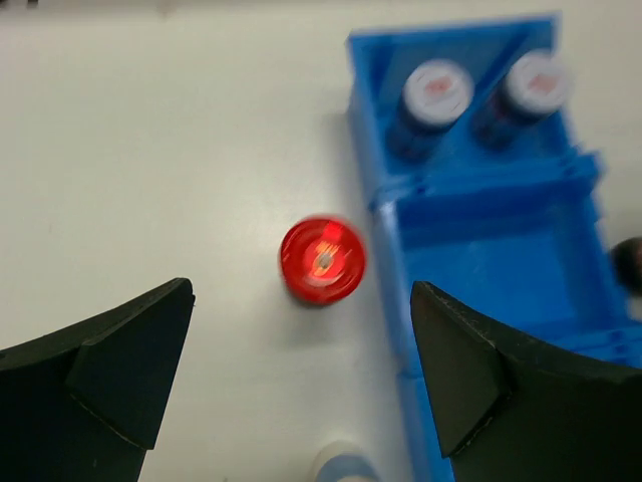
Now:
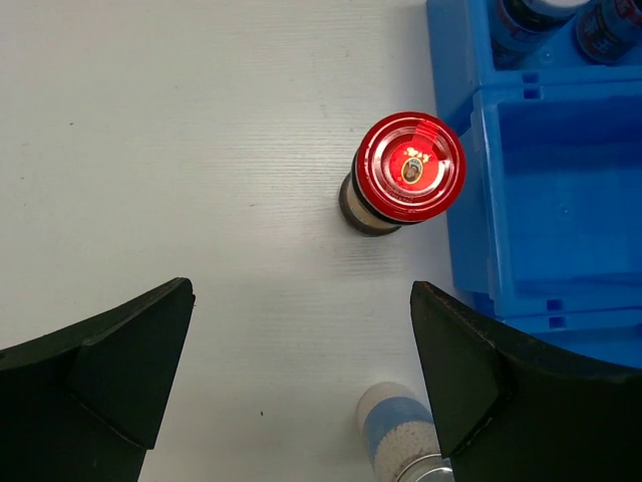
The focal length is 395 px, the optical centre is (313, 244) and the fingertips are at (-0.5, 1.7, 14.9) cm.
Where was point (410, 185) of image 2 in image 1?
[323, 274]
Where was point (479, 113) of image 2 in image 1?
[382, 207]
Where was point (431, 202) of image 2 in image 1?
[341, 287]
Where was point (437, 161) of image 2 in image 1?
[343, 254]
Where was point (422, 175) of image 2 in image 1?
[332, 266]
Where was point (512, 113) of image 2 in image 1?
[408, 206]
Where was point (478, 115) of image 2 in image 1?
[382, 209]
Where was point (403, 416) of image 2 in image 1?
[350, 471]
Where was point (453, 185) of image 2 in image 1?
[358, 272]
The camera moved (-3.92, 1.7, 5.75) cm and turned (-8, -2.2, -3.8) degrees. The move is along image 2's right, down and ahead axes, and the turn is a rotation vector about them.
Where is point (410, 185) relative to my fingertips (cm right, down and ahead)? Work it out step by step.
In image 1: (323, 274)
Lens distortion: small
With the camera's turn undone = (323, 274) rotated by (8, 2.2, 3.8) degrees = (338, 220)
Disparity in x = 338 − 410 = -72 px
Pixels from centre = 338 − 313 = 25 px
Depth = (focal length × move right − pixels from centre × move ahead) / disparity = (395 × (-3.92) − 25 × 5.75) / (-72) = (-1548.4 − 143.75) / (-72) = -1692.15 / (-72) = 23.5 cm
Right of the camera = (x − centre x) × depth / focal length = (410 − 313) × 23.5 / 395 = 5.8 cm
Down from the camera = (y − centre y) × depth / focal length = (185 − 244) × 23.5 / 395 = -3.5 cm
Offset = (right, down, depth) − fingertips = (5.8, -3.5, 23.5) − (-0.5, 1.7, 14.9) = (6.3, -5.2, 8.6) cm
Would the fingertips close on that exact spot? no
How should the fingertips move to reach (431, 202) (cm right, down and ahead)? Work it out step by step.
In image 1: (341, 287)
Lens distortion: small
With the camera's turn undone = (341, 287) rotated by (8, 2.2, 3.8) degrees = (355, 234)
Disparity in x = 355 − 431 = -76 px
Pixels from centre = 355 − 313 = 42 px
Depth = (focal length × move right − pixels from centre × move ahead) / disparity = (395 × (-3.92) − 42 × 5.75) / (-76) = (-1548.4 − 241.5) / (-76) = -1789.9 / (-76) = 23.6 cm
Right of the camera = (x − centre x) × depth / focal length = (431 − 313) × 23.6 / 395 = 7.1 cm
Down from the camera = (y − centre y) × depth / focal length = (202 − 244) × 23.6 / 395 = -2.5 cm
Offset = (right, down, depth) − fingertips = (7.1, -2.5, 23.6) − (-0.5, 1.7, 14.9) = (7.6, -4.2, 8.7) cm
Would the fingertips close on that exact spot? no
